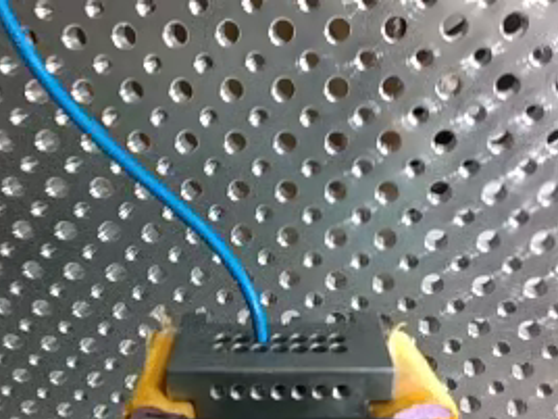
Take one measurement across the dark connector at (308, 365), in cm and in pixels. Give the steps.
True span ≈ 4.2 cm
Edges: (167, 365), (392, 365)
Apparent span = 392 − 167 = 225 px
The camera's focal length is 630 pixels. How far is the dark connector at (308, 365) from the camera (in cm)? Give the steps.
Depth = focal length × true span / apparent span = 630 × 4.2 / 225 = 11.8 cm
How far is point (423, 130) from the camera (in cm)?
24.3
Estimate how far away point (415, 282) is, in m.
0.271
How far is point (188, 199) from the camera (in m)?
0.273
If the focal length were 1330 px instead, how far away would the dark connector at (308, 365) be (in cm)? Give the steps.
Depth = focal length × true span / apparent span = 1330 × 4.2 / 225 = 24.8 cm
